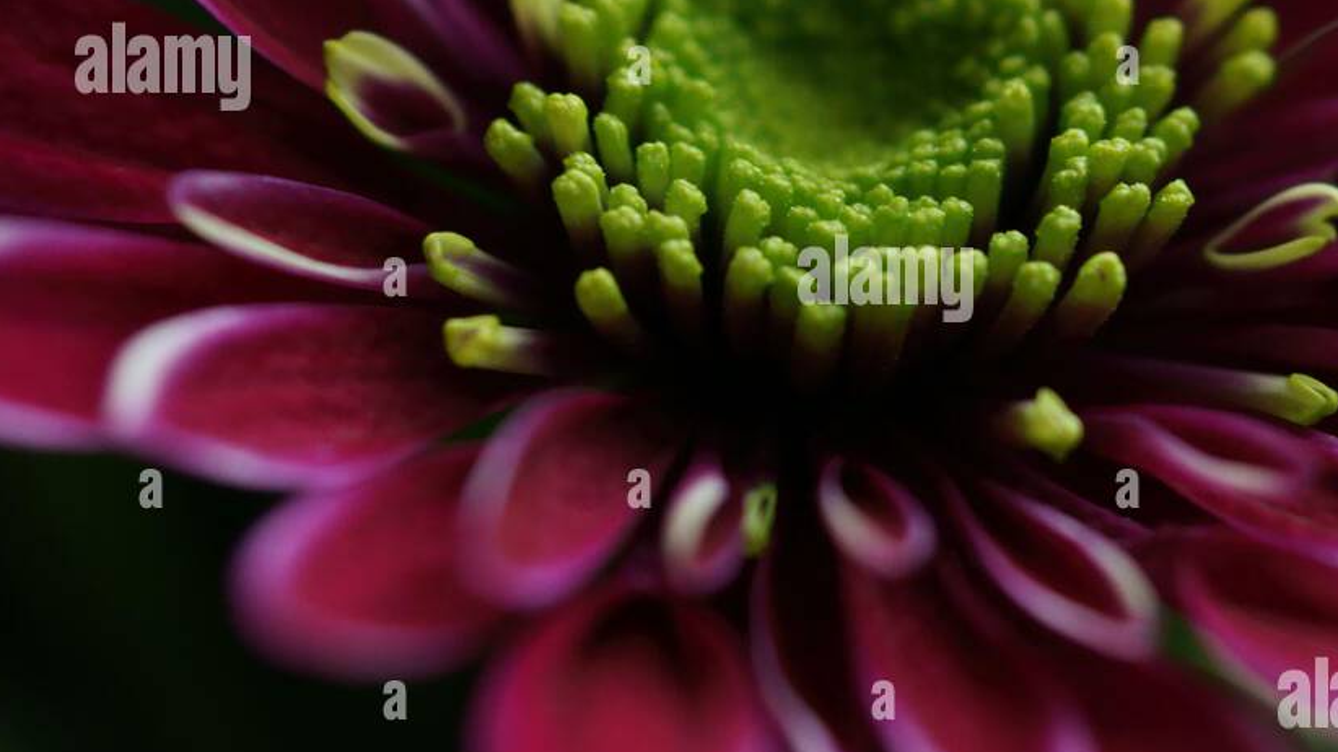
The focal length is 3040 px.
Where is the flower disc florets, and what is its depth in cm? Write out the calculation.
Location: (850, 93)
Edges: (520, 87), (1263, 80)
Span in pixels = √((1263 - 520)² + (87 - 80)²) = 743 px
Actual span ≈ 2.2 cm
Depth = focal length × actual span / span in pixels = 3040 × 2.2 / 743 = 9.0 cm
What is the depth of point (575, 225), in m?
0.082
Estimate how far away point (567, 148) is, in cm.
8.3
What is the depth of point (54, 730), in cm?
9.0
